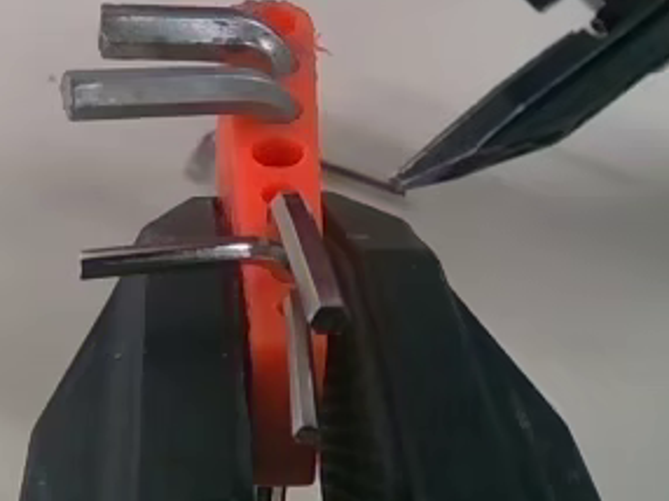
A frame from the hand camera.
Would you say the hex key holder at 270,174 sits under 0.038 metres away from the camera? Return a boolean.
False
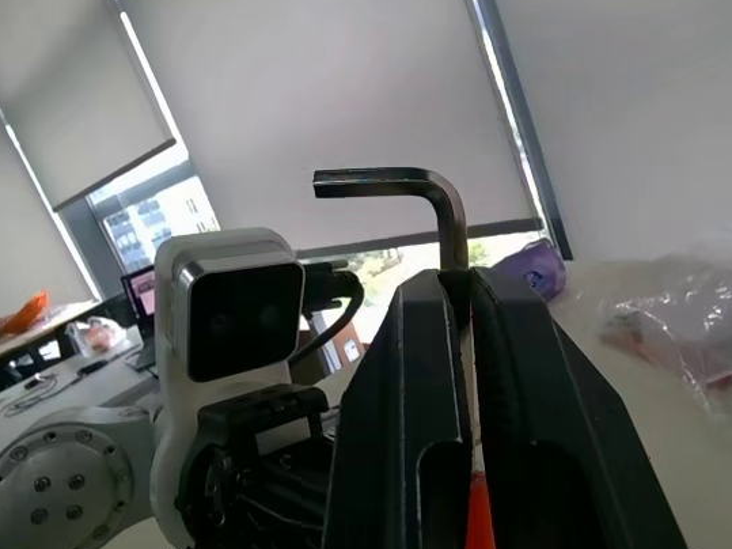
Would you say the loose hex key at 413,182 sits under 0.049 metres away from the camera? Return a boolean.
False
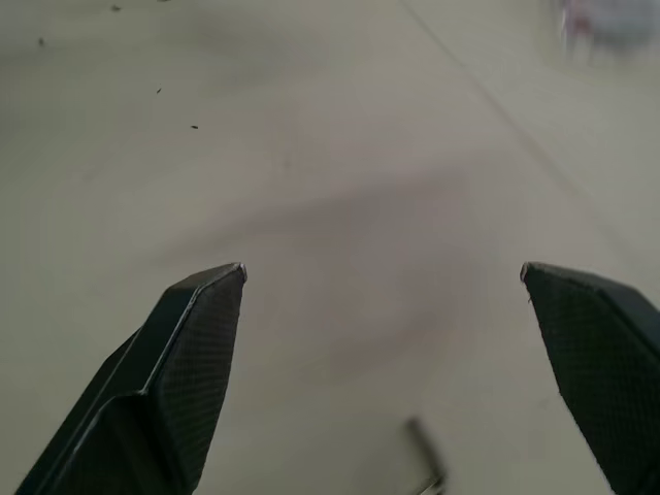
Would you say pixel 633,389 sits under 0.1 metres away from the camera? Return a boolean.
True
